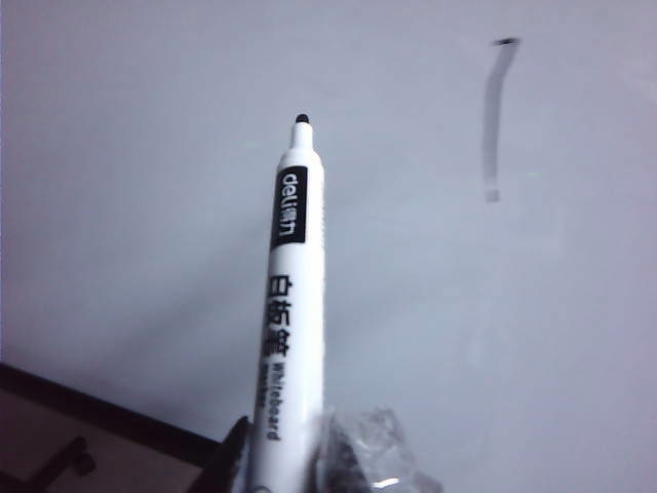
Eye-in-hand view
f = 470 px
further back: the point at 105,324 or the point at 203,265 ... point at 105,324
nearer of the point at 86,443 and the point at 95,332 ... point at 95,332
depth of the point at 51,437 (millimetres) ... 1375
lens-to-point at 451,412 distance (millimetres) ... 431
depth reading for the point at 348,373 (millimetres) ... 458
